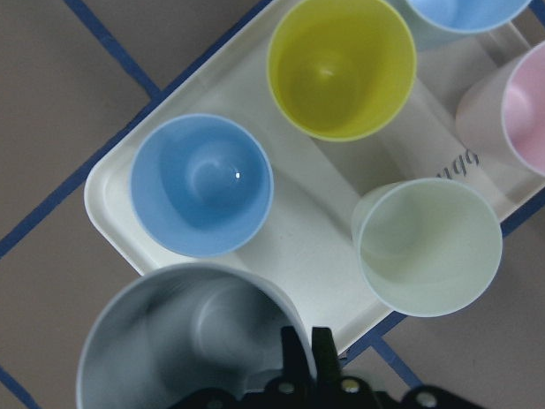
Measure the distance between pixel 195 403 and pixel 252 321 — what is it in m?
0.10

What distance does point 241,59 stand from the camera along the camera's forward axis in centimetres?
26.7

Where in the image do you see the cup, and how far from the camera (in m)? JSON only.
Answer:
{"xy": [175, 344], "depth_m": 0.189}

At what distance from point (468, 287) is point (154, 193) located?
0.602 ft

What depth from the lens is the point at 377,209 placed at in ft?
0.90

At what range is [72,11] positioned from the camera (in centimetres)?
26.5

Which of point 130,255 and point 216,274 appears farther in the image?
point 130,255

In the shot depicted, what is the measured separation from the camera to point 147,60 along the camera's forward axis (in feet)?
0.88

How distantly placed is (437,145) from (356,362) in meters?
0.16

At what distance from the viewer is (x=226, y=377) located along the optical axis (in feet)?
0.65

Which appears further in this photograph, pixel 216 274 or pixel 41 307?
pixel 41 307

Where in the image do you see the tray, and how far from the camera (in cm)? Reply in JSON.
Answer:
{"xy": [113, 178], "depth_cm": 27.5}

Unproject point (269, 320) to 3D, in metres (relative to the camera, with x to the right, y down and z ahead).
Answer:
(-0.001, 0.059, 0.208)

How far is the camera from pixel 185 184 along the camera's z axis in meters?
0.27

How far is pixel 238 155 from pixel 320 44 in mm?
85

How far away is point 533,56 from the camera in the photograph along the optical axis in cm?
23.4

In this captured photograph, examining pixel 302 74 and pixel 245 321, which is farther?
pixel 302 74

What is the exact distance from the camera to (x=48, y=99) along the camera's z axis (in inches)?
10.66

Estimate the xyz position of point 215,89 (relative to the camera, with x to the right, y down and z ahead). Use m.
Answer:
(-0.038, -0.075, 0.269)
